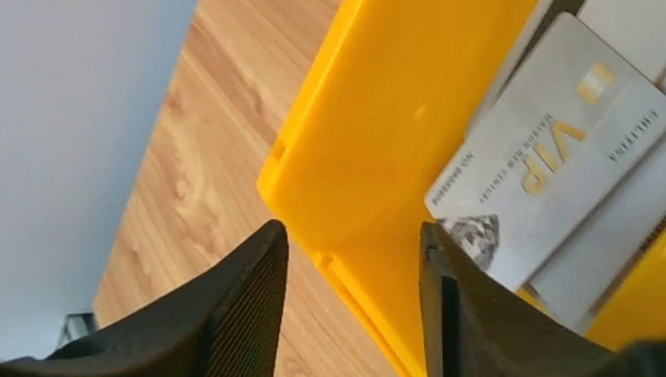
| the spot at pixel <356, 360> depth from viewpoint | 28 cm |
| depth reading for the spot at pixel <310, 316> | 30 cm |
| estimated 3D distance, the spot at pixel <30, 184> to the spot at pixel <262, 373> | 42 cm |
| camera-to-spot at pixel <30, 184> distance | 47 cm |
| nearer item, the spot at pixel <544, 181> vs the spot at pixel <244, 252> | the spot at pixel <244, 252> |
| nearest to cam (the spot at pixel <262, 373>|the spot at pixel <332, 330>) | the spot at pixel <262, 373> |
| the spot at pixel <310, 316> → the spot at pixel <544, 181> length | 15 cm |
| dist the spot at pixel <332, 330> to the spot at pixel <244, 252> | 17 cm |
